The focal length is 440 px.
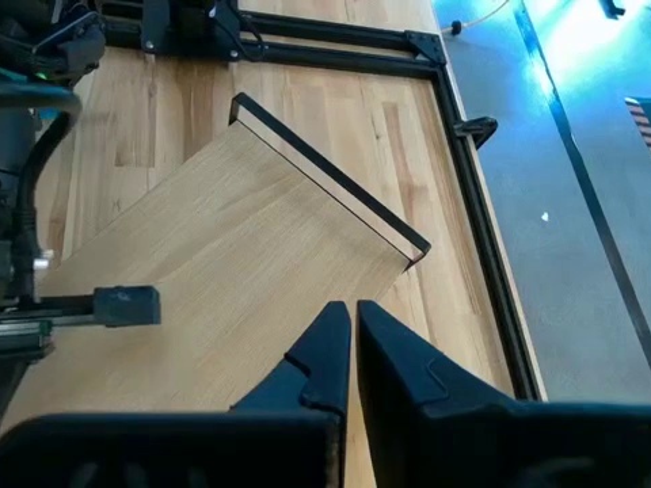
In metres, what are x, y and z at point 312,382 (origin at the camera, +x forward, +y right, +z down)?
(0.065, -0.002, 0.021)

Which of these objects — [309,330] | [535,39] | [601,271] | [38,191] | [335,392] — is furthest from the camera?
[535,39]

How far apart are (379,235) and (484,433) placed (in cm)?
34.4

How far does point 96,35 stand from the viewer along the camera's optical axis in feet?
0.86

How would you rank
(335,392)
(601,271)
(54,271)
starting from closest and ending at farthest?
1. (335,392)
2. (54,271)
3. (601,271)

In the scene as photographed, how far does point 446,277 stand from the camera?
0.56 m

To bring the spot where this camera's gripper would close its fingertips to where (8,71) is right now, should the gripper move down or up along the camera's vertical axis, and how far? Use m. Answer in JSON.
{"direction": "up", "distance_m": 0.109}

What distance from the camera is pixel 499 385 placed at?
1.713 ft

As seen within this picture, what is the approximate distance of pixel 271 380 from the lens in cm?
6.6

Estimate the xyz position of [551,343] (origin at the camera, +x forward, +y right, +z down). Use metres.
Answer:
(1.600, 0.807, 0.357)

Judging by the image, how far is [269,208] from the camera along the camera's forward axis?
14.33 inches

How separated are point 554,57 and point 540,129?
54.3 centimetres

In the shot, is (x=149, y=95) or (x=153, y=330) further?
(x=149, y=95)

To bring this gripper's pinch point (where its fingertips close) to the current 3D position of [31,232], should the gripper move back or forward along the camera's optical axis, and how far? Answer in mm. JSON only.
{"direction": "forward", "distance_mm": 109}

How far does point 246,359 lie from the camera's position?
1.021ft

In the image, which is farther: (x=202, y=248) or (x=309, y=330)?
(x=202, y=248)

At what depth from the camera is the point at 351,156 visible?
0.59 metres

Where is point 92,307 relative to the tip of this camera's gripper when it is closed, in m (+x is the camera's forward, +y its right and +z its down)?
(0.110, -0.125, 0.014)

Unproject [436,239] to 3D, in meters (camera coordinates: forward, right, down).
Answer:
(0.580, 0.143, -0.006)

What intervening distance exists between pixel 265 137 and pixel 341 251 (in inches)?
4.67

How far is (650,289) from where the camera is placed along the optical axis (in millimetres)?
1835

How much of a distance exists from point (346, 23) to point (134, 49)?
1.036 feet

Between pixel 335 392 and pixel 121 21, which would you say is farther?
pixel 121 21

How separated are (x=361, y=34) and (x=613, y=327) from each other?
1.60 meters

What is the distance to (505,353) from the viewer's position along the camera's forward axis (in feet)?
1.77

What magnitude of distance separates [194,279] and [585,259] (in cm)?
186.4

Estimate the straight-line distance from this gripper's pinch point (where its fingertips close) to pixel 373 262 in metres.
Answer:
0.26
